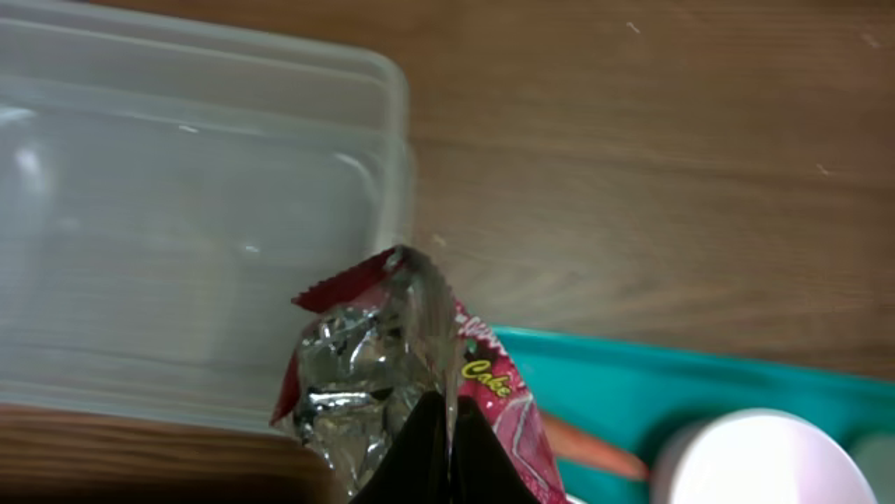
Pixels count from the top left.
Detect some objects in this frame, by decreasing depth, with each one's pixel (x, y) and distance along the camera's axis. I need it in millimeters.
- clear plastic container: [168, 188]; 310 mm
- teal tray: [631, 396]; 304 mm
- white cup: [757, 455]; 294 mm
- orange carrot: [565, 440]; 275 mm

